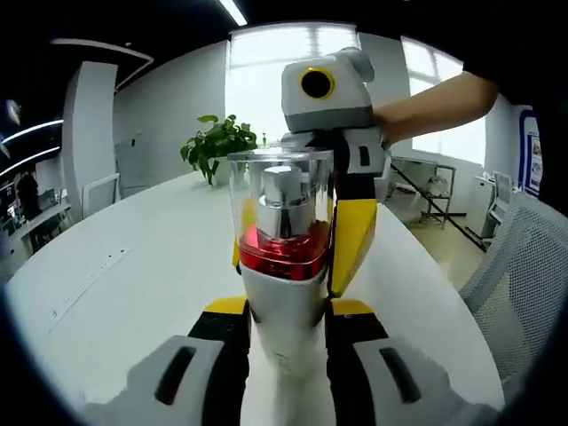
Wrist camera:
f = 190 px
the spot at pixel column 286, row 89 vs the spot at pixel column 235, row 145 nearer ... The spot at pixel column 286, row 89
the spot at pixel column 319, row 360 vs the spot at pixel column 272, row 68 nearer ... The spot at pixel column 319, row 360
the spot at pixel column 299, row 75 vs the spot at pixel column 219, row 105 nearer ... The spot at pixel column 299, row 75
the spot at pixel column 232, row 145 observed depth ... 0.726 m
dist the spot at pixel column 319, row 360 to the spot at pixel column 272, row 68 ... 2.657 m
